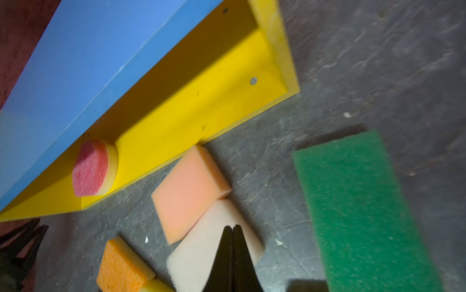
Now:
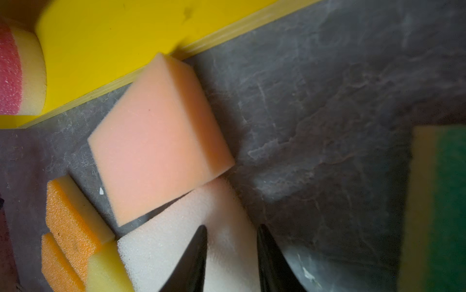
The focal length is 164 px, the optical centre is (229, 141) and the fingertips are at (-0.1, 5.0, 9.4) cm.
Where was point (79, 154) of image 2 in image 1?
[131, 215]
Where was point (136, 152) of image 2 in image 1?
[182, 192]
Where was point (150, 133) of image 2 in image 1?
[189, 180]
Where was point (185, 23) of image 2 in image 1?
[202, 131]
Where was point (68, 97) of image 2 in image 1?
[131, 177]
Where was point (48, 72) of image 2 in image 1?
[119, 165]
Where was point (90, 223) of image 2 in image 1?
[138, 265]
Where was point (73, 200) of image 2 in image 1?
[125, 252]
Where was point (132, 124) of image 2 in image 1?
[180, 178]
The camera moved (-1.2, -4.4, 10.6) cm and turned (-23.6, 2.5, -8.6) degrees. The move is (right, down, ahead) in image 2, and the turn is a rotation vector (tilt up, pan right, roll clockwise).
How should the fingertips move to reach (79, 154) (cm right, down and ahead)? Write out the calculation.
Same point in image 1: (131, 215)
Lens distortion: small
Corrected for the turn = (131, 215) rotated by (23.6, -2.5, 8.6) degrees = (124, 129)
Shift in x = 124 − 79 = 45 px
Pixels from centre = 124 − 229 = -105 px
Depth = (focal length × move right − pixels from centre × move ahead) / shift = (164 × (-1.2) − (-105) × 10.6) / 45 = (-196.8 − (-1113)) / 45 = 916.2 / 45 = 20.4 cm
Right of the camera ≈ -18.7 cm
Down from the camera ≈ 1.4 cm
From the fingertips = (right, down, depth) − fingertips = (-18.7, 1.4, 20.4) − (-0.1, 5.0, 9.4) = (-18.6, -3.6, 11.0) cm
Between the fingers? no
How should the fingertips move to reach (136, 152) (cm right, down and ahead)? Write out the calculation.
Same point in image 1: (182, 192)
Lens distortion: small
Corrected for the turn = (182, 192) rotated by (23.6, -2.5, 8.6) degrees = (174, 115)
Shift in x = 174 − 136 = 38 px
Pixels from centre = 174 − 229 = -55 px
Depth = (focal length × move right − pixels from centre × move ahead) / shift = (164 × (-1.2) − (-55) × 10.6) / 38 = (-196.8 − (-583)) / 38 = 386.2 / 38 = 10.2 cm
Right of the camera = (x − centre x) × depth / focal length = (136 − 229) × 10.2 / 164 = -5.8 cm
Down from the camera = (y − centre y) × depth / focal length = (152 − 141) × 10.2 / 164 = 0.7 cm
From the fingertips = (right, down, depth) − fingertips = (-5.8, 0.7, 10.2) − (-0.1, 5.0, 9.4) = (-5.7, -4.3, 0.8) cm
Between the fingers? no
